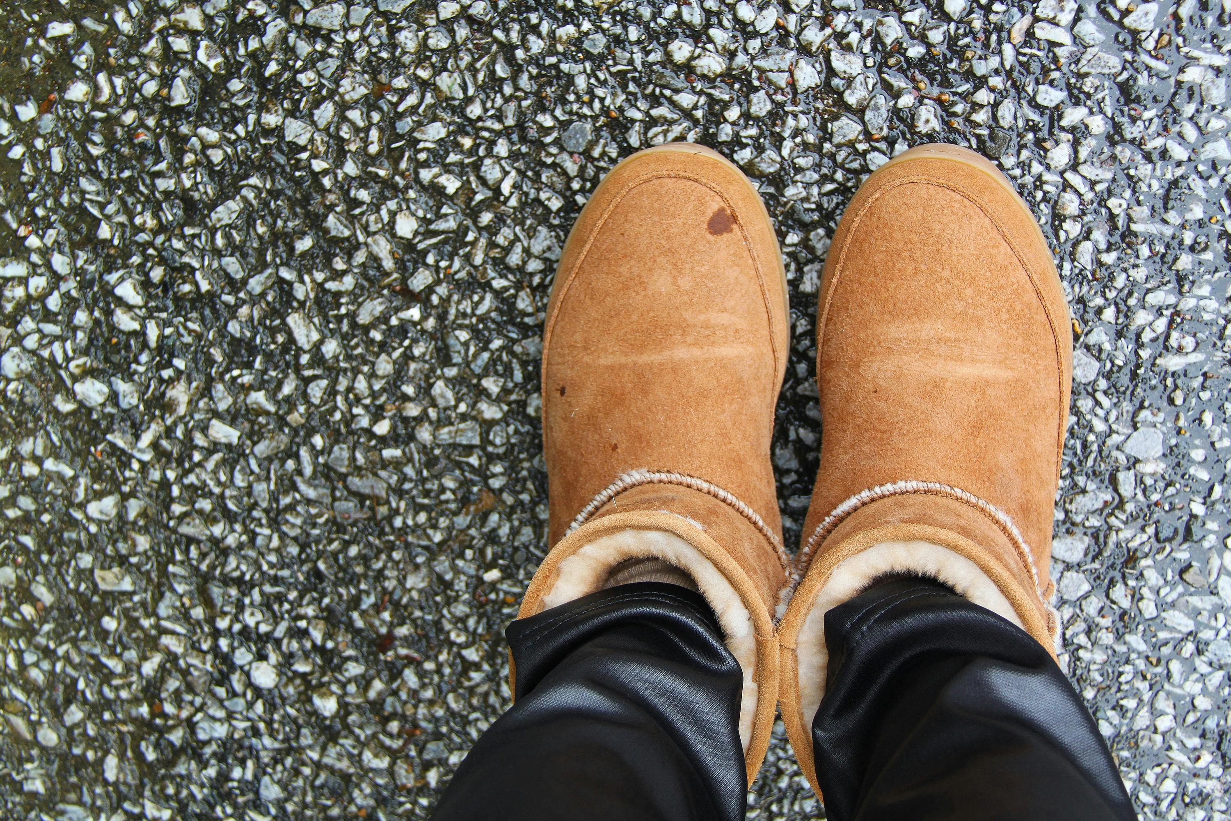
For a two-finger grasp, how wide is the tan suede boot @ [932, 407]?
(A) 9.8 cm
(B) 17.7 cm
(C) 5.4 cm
A
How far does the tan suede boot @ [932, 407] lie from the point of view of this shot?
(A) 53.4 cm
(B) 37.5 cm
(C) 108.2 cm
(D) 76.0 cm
B
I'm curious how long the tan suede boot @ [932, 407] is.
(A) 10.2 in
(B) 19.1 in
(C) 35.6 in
A
